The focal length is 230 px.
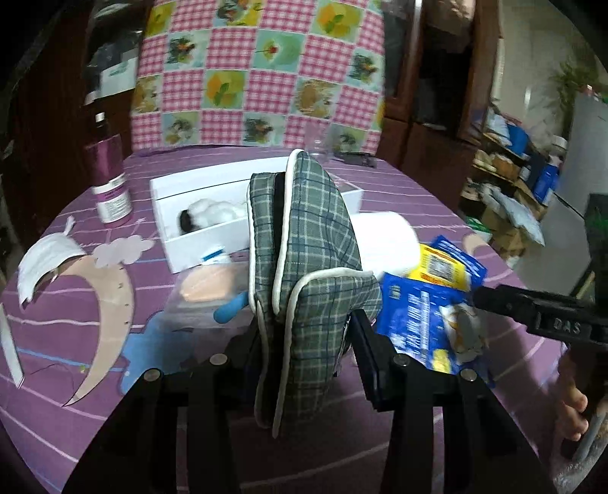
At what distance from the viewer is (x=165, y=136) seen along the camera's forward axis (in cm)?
52.0

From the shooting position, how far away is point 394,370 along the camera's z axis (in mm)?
71

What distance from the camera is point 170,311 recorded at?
0.169 m

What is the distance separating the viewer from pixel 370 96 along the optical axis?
1.744ft

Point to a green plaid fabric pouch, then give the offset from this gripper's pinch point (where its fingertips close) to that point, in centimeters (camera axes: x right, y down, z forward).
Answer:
(307,258), offset (0.0, -3.3, -4.2)

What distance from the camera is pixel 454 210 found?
920mm

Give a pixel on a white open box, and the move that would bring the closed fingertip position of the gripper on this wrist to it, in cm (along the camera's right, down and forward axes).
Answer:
[205, 224], offset (-10.3, -6.5, 8.3)

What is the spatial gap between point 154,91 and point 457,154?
1059mm

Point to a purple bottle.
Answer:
[110, 178]

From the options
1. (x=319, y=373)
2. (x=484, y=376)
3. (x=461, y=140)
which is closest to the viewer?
(x=319, y=373)

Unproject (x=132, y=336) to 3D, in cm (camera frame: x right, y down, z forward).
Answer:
(-14.5, 6.7, 14.1)

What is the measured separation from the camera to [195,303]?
16.8 cm

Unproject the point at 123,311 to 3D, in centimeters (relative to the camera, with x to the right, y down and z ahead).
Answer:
(-16.8, 5.1, 15.6)

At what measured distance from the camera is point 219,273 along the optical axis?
19.9 cm

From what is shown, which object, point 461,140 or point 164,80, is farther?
point 461,140

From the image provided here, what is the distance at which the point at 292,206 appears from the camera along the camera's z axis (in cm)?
8.8

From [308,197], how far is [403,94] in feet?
2.453

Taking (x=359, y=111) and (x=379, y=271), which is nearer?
(x=379, y=271)

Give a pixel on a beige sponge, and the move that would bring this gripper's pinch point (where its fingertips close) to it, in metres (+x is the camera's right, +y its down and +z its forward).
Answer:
(213,285), offset (-0.081, -0.009, 0.053)

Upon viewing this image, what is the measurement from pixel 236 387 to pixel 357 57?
2.241ft

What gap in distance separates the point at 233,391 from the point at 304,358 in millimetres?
32
